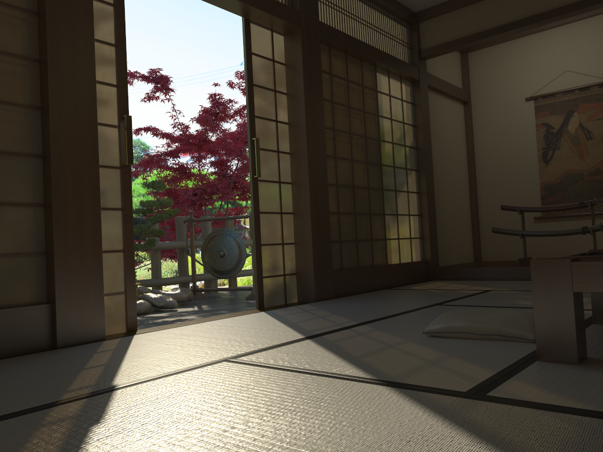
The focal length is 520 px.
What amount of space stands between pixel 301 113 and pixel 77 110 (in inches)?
75.7

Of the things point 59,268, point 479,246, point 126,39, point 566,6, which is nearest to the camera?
point 59,268

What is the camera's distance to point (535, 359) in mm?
1834

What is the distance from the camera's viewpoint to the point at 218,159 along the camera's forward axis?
849 cm

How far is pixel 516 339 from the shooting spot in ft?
7.08

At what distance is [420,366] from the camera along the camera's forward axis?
1.82 meters

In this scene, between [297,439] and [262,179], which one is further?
[262,179]

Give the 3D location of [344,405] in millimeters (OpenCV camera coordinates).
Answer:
(118, 489, 1419)

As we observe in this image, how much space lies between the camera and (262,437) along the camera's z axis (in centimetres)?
121

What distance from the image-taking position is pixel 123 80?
319 cm

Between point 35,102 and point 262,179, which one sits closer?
point 35,102

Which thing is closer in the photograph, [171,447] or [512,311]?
[171,447]

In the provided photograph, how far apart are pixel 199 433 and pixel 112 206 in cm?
212

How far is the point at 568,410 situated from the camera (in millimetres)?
1288

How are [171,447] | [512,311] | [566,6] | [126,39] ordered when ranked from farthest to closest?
[126,39] → [566,6] → [512,311] → [171,447]

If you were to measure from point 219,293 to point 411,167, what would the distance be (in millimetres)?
2960

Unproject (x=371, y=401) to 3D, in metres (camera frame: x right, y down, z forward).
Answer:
(0.19, 0.49, 1.44)

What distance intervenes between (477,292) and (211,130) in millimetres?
4977

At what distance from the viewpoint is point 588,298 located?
136 inches

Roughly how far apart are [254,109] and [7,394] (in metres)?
2.83

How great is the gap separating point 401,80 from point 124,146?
138 inches

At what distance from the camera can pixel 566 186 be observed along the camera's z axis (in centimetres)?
614

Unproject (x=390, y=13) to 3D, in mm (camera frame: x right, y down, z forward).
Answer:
(955, -2278, 5588)
